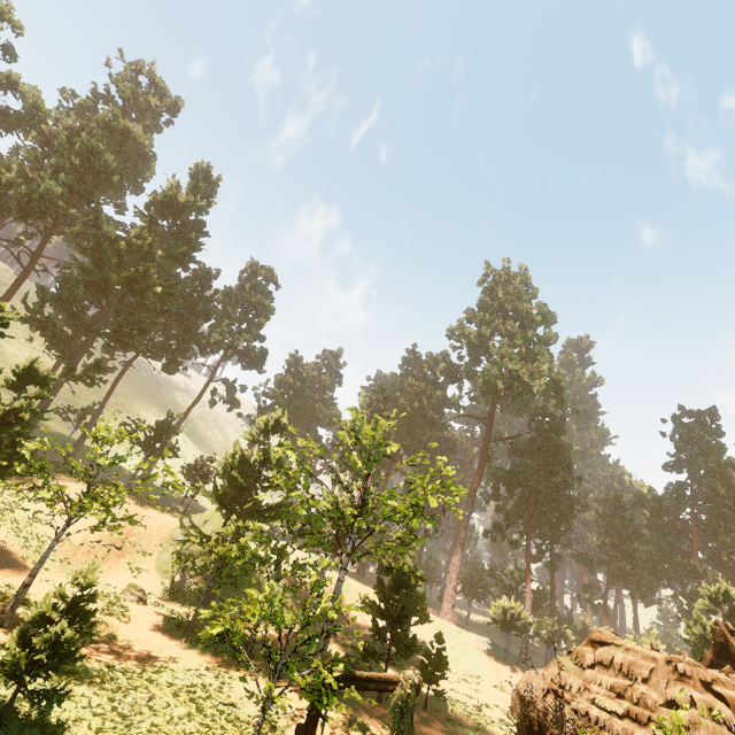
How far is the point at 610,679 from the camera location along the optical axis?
11891mm

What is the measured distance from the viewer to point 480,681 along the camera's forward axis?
29141 millimetres

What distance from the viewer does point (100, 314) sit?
3700cm

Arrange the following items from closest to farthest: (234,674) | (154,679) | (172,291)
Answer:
(154,679), (234,674), (172,291)

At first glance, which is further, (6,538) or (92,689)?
(6,538)

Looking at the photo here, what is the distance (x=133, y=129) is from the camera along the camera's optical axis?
34781 mm

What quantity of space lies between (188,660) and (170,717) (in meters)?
5.27

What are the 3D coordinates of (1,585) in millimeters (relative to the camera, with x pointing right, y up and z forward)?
(-15637, -9304, 15711)

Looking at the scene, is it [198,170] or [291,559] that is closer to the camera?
[291,559]

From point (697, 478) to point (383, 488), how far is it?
41.8 metres

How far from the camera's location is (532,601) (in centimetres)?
4541

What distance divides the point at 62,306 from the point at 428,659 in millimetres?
38007

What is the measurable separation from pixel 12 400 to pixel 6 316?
10318 millimetres

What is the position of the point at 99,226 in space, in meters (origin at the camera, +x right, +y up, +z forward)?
(-23.03, 12.08, 31.56)

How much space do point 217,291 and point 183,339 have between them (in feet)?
24.4

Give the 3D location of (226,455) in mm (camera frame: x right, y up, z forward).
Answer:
(-10031, -6264, 26203)

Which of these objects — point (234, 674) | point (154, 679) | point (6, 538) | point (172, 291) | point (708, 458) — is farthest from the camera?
point (708, 458)

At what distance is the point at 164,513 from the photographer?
30.4 m

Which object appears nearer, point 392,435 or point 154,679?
point 154,679

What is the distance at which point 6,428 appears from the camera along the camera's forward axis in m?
17.0

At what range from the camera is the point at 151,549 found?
2714cm

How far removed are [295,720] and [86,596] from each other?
1013 cm

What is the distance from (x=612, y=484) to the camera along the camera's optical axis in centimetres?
6919
